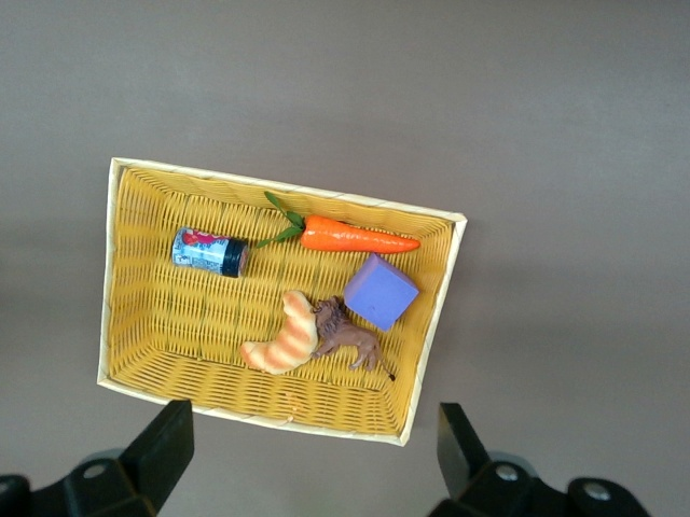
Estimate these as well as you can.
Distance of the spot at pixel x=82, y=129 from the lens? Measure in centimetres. 50.8 cm.
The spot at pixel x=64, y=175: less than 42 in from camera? Yep.
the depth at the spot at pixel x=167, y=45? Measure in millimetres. 487 mm.
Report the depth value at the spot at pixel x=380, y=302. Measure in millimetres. 478 mm.
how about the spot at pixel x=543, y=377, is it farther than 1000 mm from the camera Nope.
